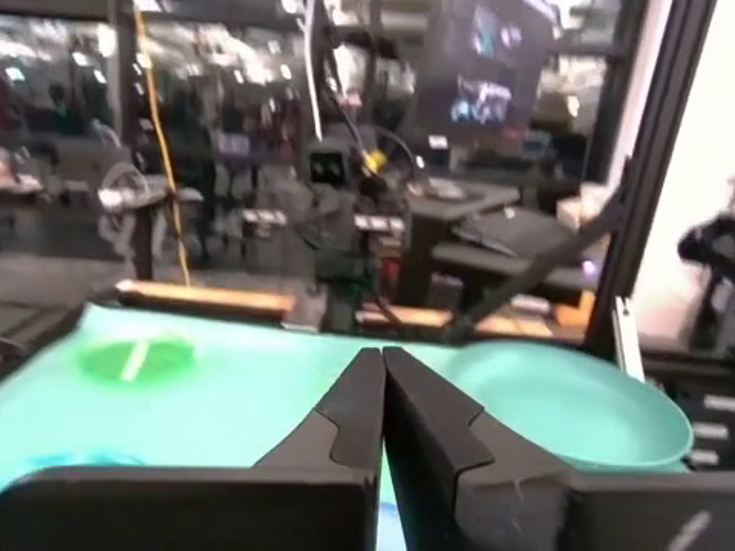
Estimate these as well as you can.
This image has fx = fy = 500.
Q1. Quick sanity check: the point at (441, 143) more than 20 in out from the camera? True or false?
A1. True

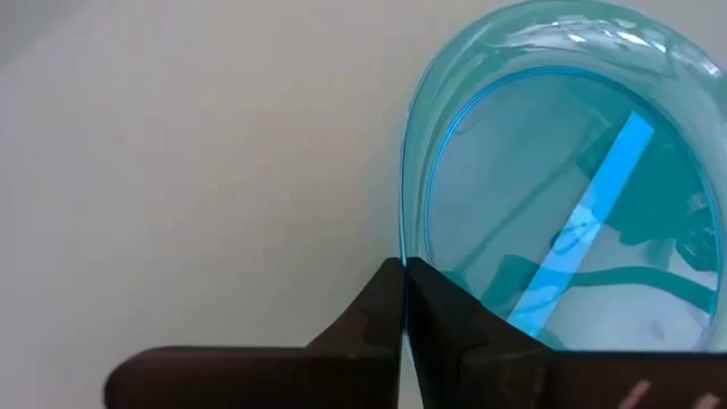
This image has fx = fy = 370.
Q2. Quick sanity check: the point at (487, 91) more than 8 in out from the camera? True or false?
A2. False

